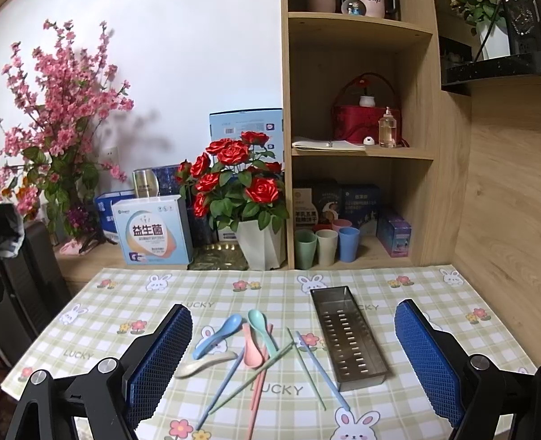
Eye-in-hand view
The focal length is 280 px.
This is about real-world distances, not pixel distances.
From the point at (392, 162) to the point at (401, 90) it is 294 mm.
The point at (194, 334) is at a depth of 569 mm.
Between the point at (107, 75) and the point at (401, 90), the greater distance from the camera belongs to the point at (107, 75).
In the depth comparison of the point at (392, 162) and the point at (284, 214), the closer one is the point at (284, 214).
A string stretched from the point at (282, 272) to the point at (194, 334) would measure 331 mm.
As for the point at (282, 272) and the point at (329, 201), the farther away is the point at (329, 201).
